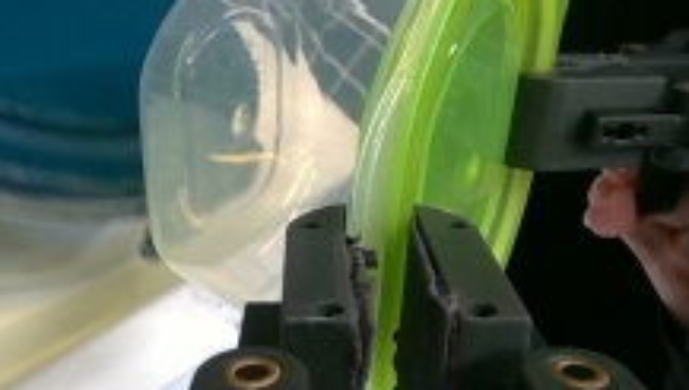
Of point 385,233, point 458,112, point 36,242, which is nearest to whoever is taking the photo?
point 385,233

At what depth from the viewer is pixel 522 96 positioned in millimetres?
175

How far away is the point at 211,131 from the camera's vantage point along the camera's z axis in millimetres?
164

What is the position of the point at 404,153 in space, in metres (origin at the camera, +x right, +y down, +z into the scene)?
(0.009, -0.006, 0.105)

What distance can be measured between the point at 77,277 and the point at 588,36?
0.97 meters

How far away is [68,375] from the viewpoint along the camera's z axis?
1.286 ft

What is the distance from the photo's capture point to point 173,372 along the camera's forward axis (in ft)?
1.43

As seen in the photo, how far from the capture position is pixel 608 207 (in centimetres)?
22.9

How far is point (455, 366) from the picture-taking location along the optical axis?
7.7 cm

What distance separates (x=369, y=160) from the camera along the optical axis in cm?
10.6

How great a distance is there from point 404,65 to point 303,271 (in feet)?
0.12

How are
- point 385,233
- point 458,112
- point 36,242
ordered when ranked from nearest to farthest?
1. point 385,233
2. point 458,112
3. point 36,242

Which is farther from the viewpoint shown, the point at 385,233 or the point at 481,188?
the point at 481,188

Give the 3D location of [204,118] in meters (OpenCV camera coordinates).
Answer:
(-0.033, -0.018, 0.164)

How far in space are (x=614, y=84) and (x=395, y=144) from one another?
9.3cm

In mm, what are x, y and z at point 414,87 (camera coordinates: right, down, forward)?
(10, -16, 104)

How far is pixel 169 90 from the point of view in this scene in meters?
0.17

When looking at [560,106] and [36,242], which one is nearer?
[560,106]

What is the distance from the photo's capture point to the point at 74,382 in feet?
1.29

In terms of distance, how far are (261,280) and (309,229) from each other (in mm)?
59
